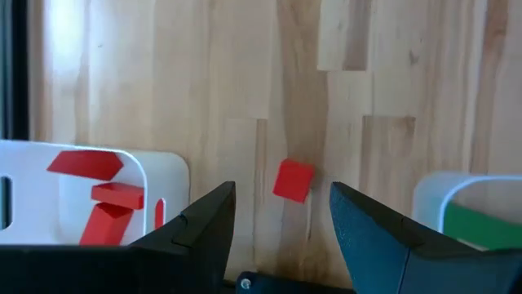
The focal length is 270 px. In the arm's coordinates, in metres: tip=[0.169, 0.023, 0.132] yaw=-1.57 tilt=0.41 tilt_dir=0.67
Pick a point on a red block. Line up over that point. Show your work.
Red block: at (291, 180)
Going straight down, the gripper lands at: (313, 166)
Offset right in the picture ≈ -0.019 m
Offset up in the picture ≈ -0.011 m
Picture right, in the arm's axes = (cos(yaw), sin(yaw)) = (cos(-1.57), sin(-1.57)) = (0.001, -1.000)
Picture up, in the arm's axes = (-sin(yaw), cos(yaw)) = (1.000, 0.001)
Move = offset right × picture right + offset up × picture up = -0.019 × (0.001, -1.000) + (-0.011) × (1.000, 0.001) = (-0.011, 0.019) m
Goal = tip + move = (0.169, 0.023) + (-0.011, 0.019) = (0.158, 0.042) m
Length of the move = √((-0.011)² + 0.019²) = 0.022 m
Lined up to begin with (within 0.02 m)? 0.022 ≥ 0.02, so no
